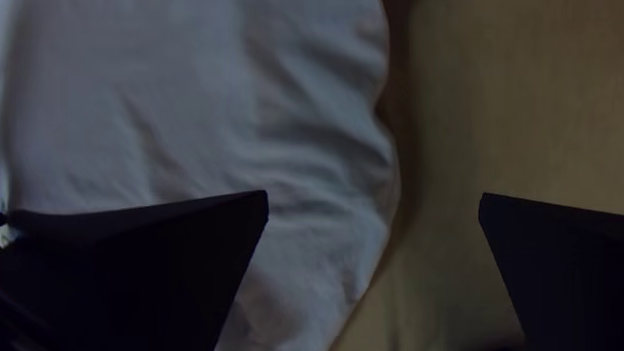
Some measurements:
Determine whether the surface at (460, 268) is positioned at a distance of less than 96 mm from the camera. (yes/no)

No.

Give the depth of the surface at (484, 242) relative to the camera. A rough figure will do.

Roughly 211 mm.

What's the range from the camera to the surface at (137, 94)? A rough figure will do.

Roughly 249 mm.

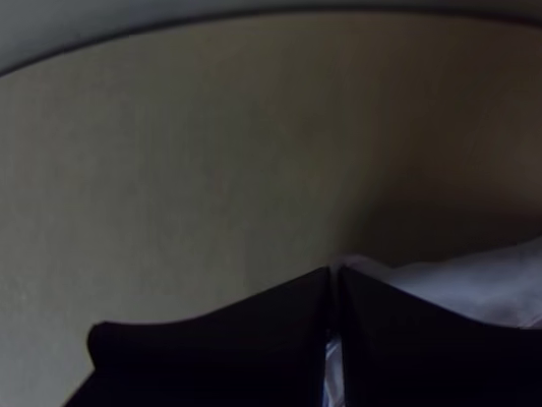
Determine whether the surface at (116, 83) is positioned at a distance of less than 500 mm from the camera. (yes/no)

Yes.

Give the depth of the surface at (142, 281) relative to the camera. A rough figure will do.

Roughly 165 mm.

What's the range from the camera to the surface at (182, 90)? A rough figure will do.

Roughly 176 mm.

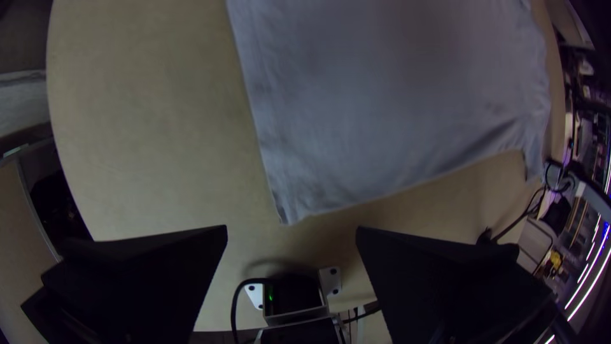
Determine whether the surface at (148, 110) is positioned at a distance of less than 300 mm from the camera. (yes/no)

Yes.

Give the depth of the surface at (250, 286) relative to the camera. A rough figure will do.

Roughly 234 mm.

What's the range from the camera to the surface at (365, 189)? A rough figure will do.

Roughly 209 mm.

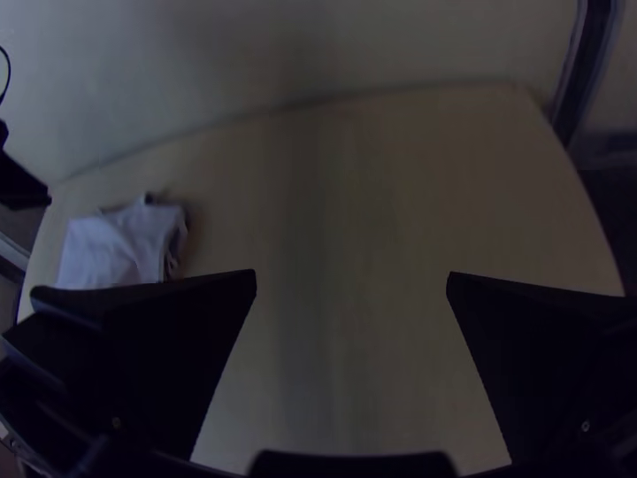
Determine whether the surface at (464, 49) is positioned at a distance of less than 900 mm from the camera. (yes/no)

Yes.

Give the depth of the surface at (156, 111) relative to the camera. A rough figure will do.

Roughly 502 mm.

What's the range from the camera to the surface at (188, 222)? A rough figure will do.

Roughly 419 mm.

